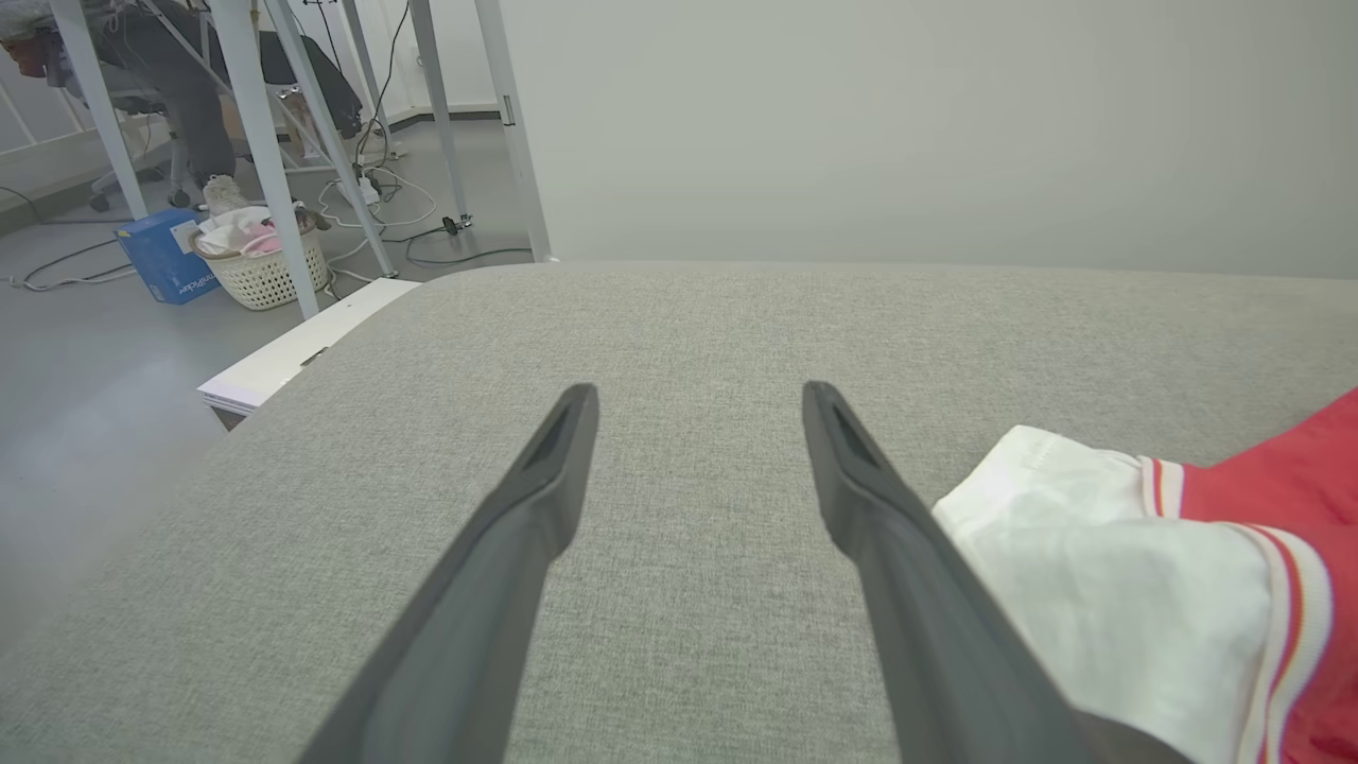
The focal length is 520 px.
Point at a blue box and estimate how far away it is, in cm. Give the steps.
Pixel: (172, 268)
Edges: (152, 215), (184, 302)
Size in the image = sqrt((184 - 152)^2 + (302 - 215)^2) = 93 px
Physical size ≈ 21.4 cm
Distance from the camera = focal length * physical size / size in the image = 520 * 21.4 / 93 = 119.7 cm
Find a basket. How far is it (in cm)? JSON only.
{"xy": [257, 282], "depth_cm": 115.3}
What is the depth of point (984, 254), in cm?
61.7
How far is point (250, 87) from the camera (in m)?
0.802
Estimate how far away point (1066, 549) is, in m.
0.172
